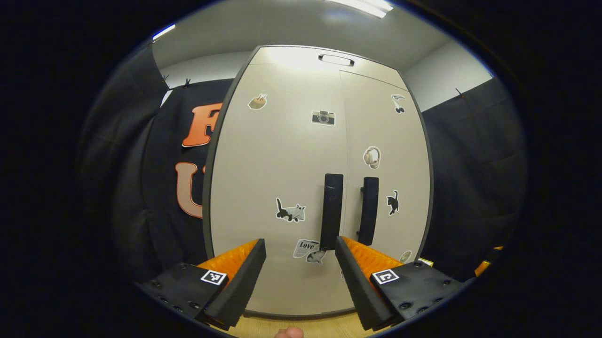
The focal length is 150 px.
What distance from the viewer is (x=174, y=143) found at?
0.638 m

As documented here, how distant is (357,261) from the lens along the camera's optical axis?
0.309 feet

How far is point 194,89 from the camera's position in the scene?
0.676m

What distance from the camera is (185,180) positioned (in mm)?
622

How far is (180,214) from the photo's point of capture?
24.18 inches

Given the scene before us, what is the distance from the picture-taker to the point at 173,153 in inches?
24.89

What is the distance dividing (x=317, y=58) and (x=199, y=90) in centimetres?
81.5

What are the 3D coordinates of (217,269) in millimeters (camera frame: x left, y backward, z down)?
(60, -75, 81)

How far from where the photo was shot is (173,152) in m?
0.633

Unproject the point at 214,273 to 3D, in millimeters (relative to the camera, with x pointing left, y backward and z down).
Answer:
(57, -65, 76)

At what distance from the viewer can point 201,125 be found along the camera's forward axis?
0.661m

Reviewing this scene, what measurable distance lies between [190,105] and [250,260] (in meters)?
1.020

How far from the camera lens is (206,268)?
73mm

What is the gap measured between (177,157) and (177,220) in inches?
15.96

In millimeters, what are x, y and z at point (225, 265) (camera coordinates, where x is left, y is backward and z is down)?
(57, -85, 82)
